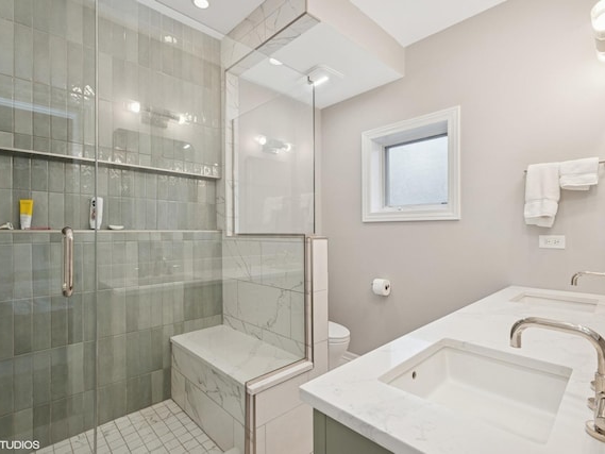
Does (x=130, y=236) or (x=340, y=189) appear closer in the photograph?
(x=130, y=236)

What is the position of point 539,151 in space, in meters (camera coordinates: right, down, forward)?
(1.36, -0.43, 1.79)

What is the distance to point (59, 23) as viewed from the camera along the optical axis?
1.57m

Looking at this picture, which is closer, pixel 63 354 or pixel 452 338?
pixel 452 338

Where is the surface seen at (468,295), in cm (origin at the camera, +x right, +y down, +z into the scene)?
(109, 45, 203)

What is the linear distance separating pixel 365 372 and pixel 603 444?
0.42m

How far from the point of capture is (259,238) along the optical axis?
78.0 inches

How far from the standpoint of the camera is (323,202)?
2954mm

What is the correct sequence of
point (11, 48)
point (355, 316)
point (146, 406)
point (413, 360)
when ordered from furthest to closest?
point (355, 316) > point (146, 406) > point (11, 48) > point (413, 360)

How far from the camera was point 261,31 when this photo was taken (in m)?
2.03

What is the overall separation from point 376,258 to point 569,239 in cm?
118

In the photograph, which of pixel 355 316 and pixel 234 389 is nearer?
pixel 234 389

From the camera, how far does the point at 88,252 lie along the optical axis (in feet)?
5.21

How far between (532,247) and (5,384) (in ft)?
9.34

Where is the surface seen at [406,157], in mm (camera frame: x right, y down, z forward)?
(867, -577, 2561)

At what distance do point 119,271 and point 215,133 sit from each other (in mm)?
1075

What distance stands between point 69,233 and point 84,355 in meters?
0.67

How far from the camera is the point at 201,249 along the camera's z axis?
2.02 m

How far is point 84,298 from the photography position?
1.57 m

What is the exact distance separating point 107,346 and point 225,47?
2.10 meters

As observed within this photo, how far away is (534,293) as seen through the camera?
166 cm

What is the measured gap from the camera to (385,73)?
232cm

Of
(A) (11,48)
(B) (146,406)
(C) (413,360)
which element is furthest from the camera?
(B) (146,406)
